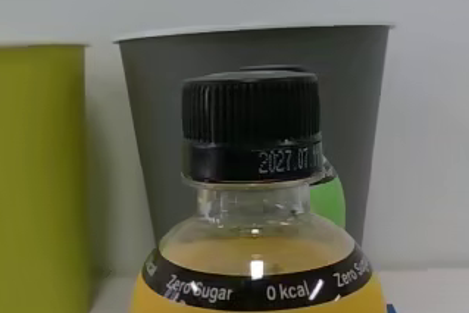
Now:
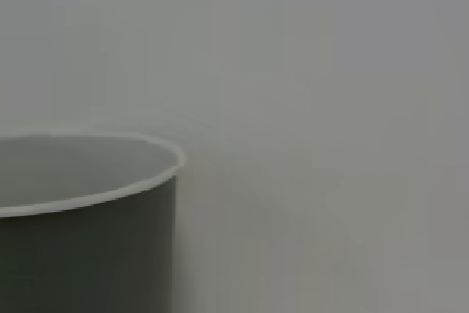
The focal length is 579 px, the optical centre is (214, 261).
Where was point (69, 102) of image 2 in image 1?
out of view
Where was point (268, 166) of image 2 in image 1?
[441, 60]
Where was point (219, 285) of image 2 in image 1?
[388, 180]
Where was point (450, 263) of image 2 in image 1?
out of view
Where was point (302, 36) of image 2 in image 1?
out of view
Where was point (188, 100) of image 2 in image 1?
out of view
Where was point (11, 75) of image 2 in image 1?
out of view
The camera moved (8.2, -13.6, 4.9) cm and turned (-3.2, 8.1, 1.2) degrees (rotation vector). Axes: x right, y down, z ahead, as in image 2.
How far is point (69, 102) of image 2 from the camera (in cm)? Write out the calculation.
In image 1: out of view, so can't triangulate
Estimated depth ≈ 44.2 cm
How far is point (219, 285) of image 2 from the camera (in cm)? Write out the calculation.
In image 1: (388, 180)
Lens distortion: small
Without the rotation = (388, 180) rotated by (3.2, -8.1, -1.2) degrees = (301, 147)
Parallax in y = 147 - 285 = -138 px
Pixels from centre = 147 - 261 = -114 px
Depth = (focal length * move down - pixels from centre * move ahead) / parallax = (579 * (-13.6) - (-114) * 4.9) / (-138) = (-7874.4 - (-558.6)) / (-138) = -7315.8 / (-138) = 53.0 cm
